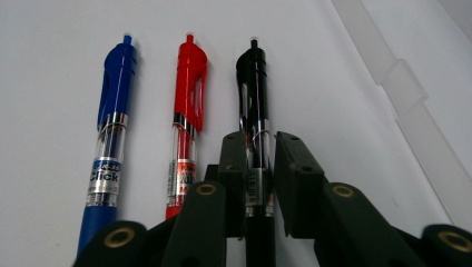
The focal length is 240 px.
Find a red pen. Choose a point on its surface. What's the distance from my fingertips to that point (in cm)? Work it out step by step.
Where the fingertips would meet: pixel (254, 147), depth ≈ 11.2 cm
Red pen: pixel (192, 57), depth ≈ 12.8 cm
Forward = object depth - fingertip depth = 12.8 - 11.2 = 1.6 cm
Right of the fingertips ≈ -3.2 cm
Down from the fingertips ≈ -4.7 cm
Total distance = √(forward² + right² + down²) = √(1.6² + (-3.2)² + (-4.7)²) = 5.9 cm
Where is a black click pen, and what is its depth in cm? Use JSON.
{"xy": [251, 75], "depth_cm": 10.7}
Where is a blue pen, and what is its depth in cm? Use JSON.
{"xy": [120, 61], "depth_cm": 12.7}
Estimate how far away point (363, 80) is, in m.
0.13
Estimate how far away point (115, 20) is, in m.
0.15
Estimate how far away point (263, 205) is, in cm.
8.2
